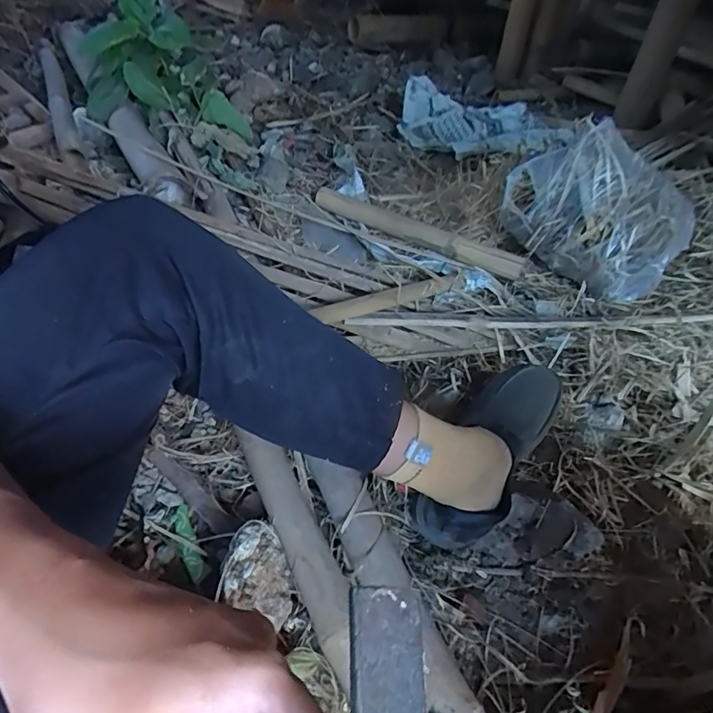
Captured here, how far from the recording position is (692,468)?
640 mm

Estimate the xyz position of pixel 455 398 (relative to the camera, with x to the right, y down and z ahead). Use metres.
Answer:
(0.142, 0.060, 0.696)

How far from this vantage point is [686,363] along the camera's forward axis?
0.70 meters

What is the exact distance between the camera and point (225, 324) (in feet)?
1.29

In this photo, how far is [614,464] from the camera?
2.147ft

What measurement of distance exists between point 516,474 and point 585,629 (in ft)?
0.61

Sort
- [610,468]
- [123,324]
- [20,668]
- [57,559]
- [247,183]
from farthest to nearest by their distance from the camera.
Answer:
[247,183]
[610,468]
[123,324]
[57,559]
[20,668]

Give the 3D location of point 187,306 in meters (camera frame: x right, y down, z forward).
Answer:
(-0.128, -0.038, 0.366)

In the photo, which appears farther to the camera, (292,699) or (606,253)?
(606,253)

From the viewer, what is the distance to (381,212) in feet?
3.13

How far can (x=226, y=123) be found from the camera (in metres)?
1.05

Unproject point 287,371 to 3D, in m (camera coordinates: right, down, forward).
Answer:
(-0.061, 0.013, 0.425)

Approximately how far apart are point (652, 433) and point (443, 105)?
3.164 feet

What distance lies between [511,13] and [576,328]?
148.3 cm

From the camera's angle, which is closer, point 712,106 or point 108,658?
point 108,658

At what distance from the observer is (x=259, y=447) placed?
1.907 feet

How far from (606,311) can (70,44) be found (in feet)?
4.88

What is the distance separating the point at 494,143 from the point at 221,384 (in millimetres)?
1078

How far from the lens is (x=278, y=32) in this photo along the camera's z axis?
1634 millimetres

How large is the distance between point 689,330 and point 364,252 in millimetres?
553

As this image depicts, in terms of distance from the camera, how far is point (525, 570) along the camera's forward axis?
0.56 metres

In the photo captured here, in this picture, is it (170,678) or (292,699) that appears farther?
(292,699)

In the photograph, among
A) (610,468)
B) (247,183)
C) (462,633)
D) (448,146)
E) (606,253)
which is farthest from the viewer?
(448,146)
